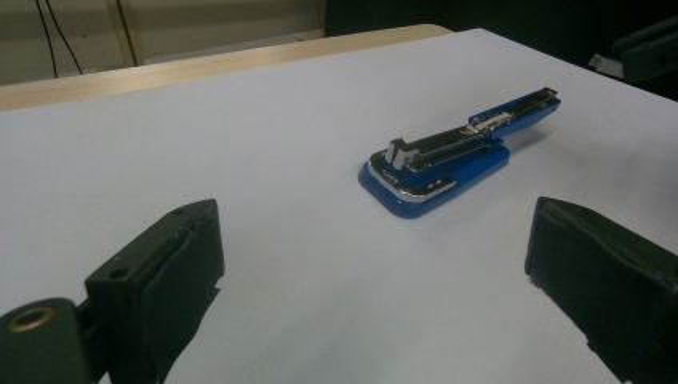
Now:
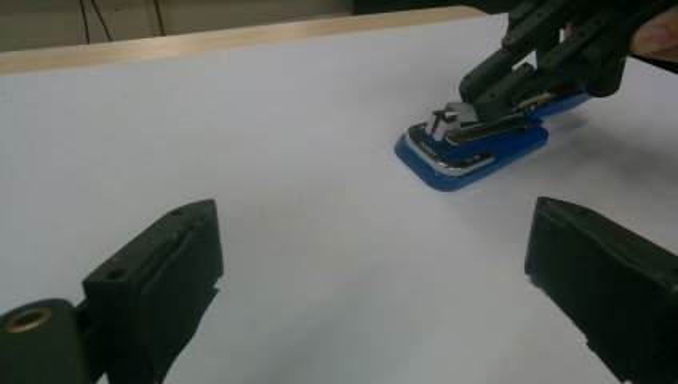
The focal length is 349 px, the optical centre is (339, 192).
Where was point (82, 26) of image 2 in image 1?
[48, 56]
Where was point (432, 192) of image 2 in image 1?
[396, 220]
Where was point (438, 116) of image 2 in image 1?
[396, 144]
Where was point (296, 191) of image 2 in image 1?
[258, 228]
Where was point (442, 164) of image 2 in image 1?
[403, 191]
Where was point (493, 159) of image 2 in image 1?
[455, 183]
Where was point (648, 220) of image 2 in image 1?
hidden
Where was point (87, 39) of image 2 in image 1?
[54, 71]
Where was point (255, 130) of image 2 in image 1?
[216, 166]
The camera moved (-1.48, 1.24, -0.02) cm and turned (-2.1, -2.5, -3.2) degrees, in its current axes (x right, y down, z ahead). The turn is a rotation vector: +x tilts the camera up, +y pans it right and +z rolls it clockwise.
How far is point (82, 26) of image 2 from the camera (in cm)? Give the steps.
Match in image 1: (48, 56)
Lens distortion: small
With the camera's turn undone = (48, 56) rotated by (2.1, 2.5, 3.2) degrees = (77, 31)
Shift in x = 77 - 82 = -5 px, too small to triangulate
Depth by eye ≈ 107.9 cm
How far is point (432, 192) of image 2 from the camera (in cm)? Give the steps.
Match in image 1: (396, 220)
Lens distortion: small
With the camera's turn undone = (396, 220) rotated by (2.1, 2.5, 3.2) degrees = (410, 211)
Shift in x = 410 - 432 = -22 px
Pixels from centre = 410 - 339 = 71 px
Depth = (focal length · move right - pixels from centre · move ahead) / shift = (349 · (-1.48) - 71 · (-0.02)) / (-22) = (-516.52 - (-1.42)) / (-22) = -515.1 / (-22) = 23.4 cm
